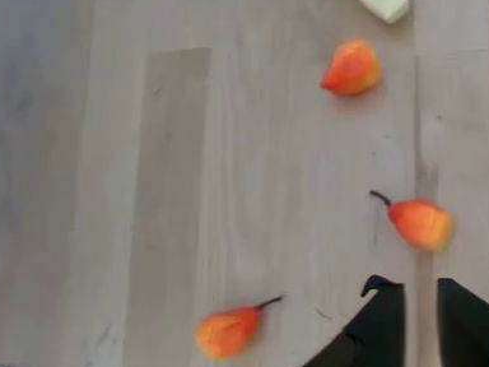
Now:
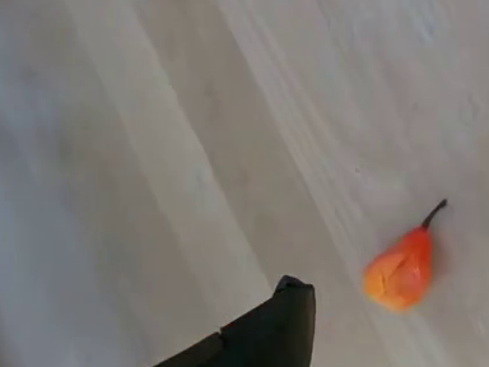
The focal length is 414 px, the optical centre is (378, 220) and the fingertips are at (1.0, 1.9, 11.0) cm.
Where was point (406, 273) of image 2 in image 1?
[232, 333]
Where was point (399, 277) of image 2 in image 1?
[225, 334]
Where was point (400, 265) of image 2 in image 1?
[231, 325]
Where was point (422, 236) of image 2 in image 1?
[253, 314]
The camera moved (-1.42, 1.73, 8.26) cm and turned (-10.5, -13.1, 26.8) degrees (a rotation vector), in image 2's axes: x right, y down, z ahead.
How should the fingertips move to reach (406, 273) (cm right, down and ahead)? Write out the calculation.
Match in image 1: (232, 333)
Lens distortion: small, but the shift is too small to rely on once the turn is undone
Depth by eye ≈ 16.7 cm
Right of the camera = (x - centre x) * depth / focal length = (406 - 378) * 16.7 / 414 = 1.1 cm
Down from the camera = (y - centre y) * depth / focal length = (273 - 220) * 16.7 / 414 = 2.1 cm
From the fingertips = (right, down, depth) - fingertips = (1.1, 2.1, 16.7) - (1.0, 1.9, 11.0) = (0.1, 0.2, 5.7) cm
Between the fingers? no
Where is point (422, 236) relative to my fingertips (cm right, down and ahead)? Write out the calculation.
Match in image 1: (253, 314)
Lens distortion: small
With the camera's turn undone = (253, 314) rotated by (10.5, 13.1, -26.8) degrees = (385, 259)
Disparity in x = 385 - 422 = -37 px
Pixels from centre = 385 - 378 = 7 px
Depth = (focal length * move right - pixels from centre * move ahead) / disparity = (414 * (-1.42) - 7 * 8.26) / (-37) = (-587.88 - 57.82) / (-37) = -645.7 / (-37) = 17.5 cm
Right of the camera = (x - centre x) * depth / focal length = (422 - 378) * 17.5 / 414 = 1.9 cm
Down from the camera = (y - centre y) * depth / focal length = (236 - 220) * 17.5 / 414 = 0.7 cm
From the fingertips = (right, down, depth) - fingertips = (1.9, 0.7, 17.5) - (1.0, 1.9, 11.0) = (0.9, -1.2, 6.5) cm
Between the fingers? no
